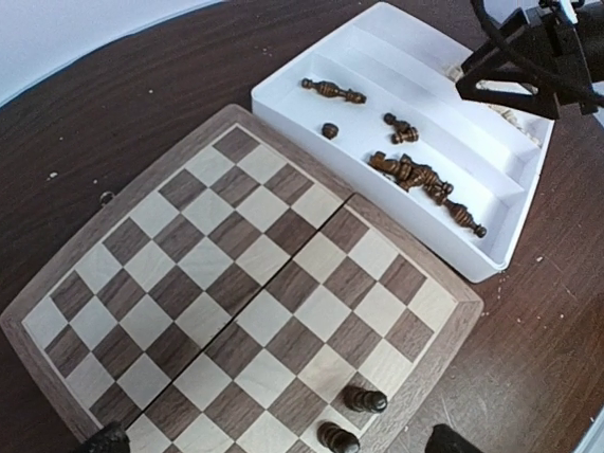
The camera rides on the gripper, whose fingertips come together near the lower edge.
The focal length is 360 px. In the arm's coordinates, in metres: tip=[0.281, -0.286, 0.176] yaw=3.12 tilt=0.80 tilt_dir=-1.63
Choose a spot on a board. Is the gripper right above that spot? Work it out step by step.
Board: at (207, 318)
Spot straight below the gripper: (269, 420)
Offset right in the image ≈ -0.044 m
Offset up in the image ≈ 0.069 m
Image right, in the arm's axes = (cos(yaw), sin(yaw)) = (cos(3.12), sin(3.12)) = (-1.000, 0.022)
Image up, in the arm's axes = (-sin(yaw), cos(yaw)) = (-0.022, -1.000)
Move = offset right × image right + offset up × image up = -0.044 × (-1.000, 0.022) + 0.069 × (-0.022, -1.000) = (0.042, -0.070) m
Goal = tip + move = (0.281, -0.286) + (0.042, -0.070) = (0.323, -0.356) m
Length of the move = √(0.042² + (-0.070)²) = 0.082 m
Lined up (within 0.02 m)? 0.082 ≥ 0.02, so no
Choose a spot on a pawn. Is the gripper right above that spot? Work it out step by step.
Pawn: at (344, 444)
Spot straight below the gripper: (269, 420)
Offset right in the image ≈ 0.039 m
Offset up in the image ≈ -0.011 m
Image right, in the arm's axes = (cos(yaw), sin(yaw)) = (cos(3.12), sin(3.12)) = (-1.000, 0.022)
Image up, in the arm's axes = (-sin(yaw), cos(yaw)) = (-0.022, -1.000)
Move = offset right × image right + offset up × image up = 0.039 × (-1.000, 0.022) + (-0.011) × (-0.022, -1.000) = (-0.039, 0.012) m
Goal = tip + move = (0.281, -0.286) + (-0.039, 0.012) = (0.242, -0.274) m
Length of the move = √((-0.039)² + 0.012²) = 0.041 m
Lined up (within 0.02 m)? 0.041 ≥ 0.02, so no
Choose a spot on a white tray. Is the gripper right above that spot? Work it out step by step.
White tray: at (386, 55)
Spot straight below the gripper: (269, 420)
Offset right in the image ≈ 0.132 m
Offset up in the image ≈ 0.375 m
Image right, in the arm's axes = (cos(yaw), sin(yaw)) = (cos(3.12), sin(3.12)) = (-1.000, 0.022)
Image up, in the arm's axes = (-sin(yaw), cos(yaw)) = (-0.022, -1.000)
Move = offset right × image right + offset up × image up = 0.132 × (-1.000, 0.022) + 0.375 × (-0.022, -1.000) = (-0.140, -0.372) m
Goal = tip + move = (0.281, -0.286) + (-0.140, -0.372) = (0.141, -0.658) m
Length of the move = √((-0.140)² + (-0.372)²) = 0.397 m
Lined up (within 0.02 m)? 0.397 ≥ 0.02, so no
